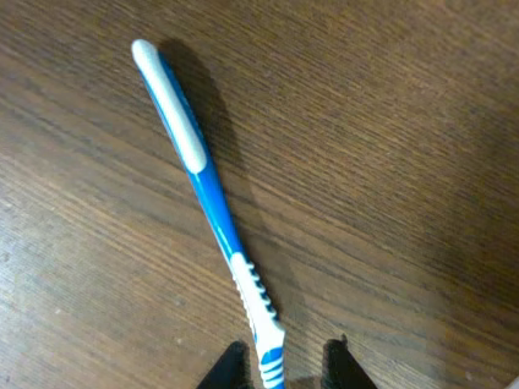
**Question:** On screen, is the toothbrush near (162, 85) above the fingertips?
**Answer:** yes

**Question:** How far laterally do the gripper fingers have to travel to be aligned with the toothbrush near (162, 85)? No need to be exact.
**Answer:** left: 4 centimetres

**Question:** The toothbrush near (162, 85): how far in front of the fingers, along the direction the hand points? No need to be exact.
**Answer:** 7 centimetres

